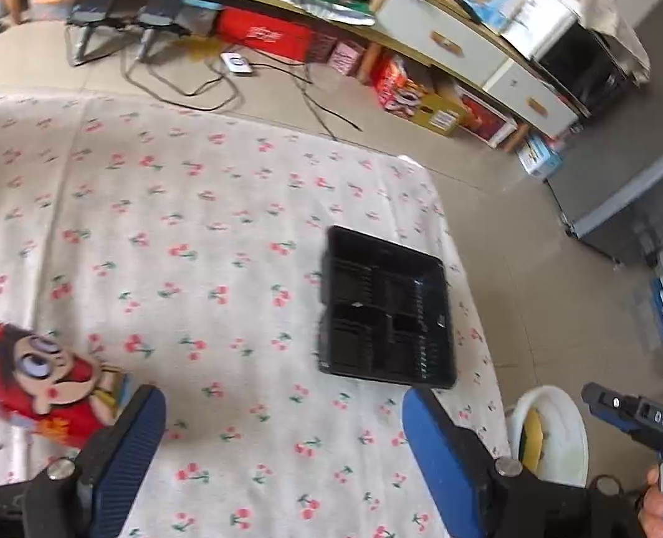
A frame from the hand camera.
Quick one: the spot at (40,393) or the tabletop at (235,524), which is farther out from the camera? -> the tabletop
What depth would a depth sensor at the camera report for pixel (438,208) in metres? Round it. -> about 0.44 meters
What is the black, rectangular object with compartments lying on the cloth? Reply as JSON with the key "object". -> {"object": "plastic tray"}
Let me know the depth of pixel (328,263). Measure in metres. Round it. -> about 0.27 meters
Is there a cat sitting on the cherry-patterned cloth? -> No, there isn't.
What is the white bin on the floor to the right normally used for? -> It is normally used for holding rubbish.
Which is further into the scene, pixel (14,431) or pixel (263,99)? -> pixel (263,99)
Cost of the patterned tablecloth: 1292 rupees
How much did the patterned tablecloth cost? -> The patterned tablecloth cost 1292 rupees.
